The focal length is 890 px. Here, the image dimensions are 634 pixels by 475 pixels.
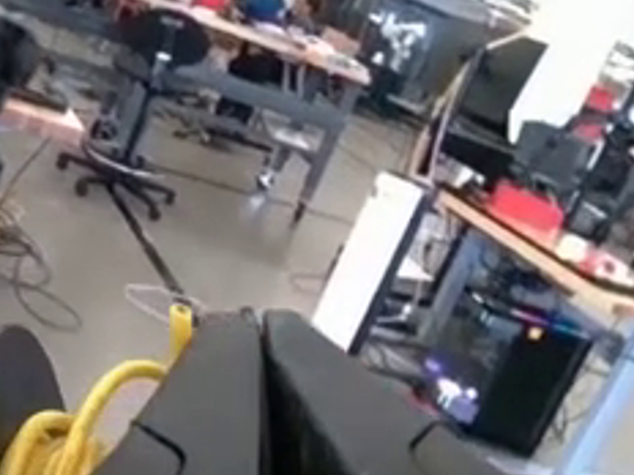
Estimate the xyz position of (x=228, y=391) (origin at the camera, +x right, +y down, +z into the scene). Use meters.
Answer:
(-0.008, 0.014, 0.079)

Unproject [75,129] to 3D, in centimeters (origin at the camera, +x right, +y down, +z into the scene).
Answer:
(-60.4, -26.8, 211.4)

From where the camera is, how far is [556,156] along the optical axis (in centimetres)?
412.2

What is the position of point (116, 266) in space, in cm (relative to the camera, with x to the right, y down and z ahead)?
(-88.4, 12.5, 375.9)

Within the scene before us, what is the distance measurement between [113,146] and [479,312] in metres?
2.248

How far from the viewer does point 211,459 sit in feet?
0.219

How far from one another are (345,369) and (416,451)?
0.65 inches

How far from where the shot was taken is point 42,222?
3.863 m

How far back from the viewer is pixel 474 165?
4205 mm

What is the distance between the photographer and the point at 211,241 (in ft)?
15.017

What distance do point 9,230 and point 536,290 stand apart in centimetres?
219.3

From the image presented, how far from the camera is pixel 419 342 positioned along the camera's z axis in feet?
12.862

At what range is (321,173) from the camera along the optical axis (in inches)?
216.91

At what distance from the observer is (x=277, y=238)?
5.070 metres

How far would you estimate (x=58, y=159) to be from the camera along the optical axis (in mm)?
4670
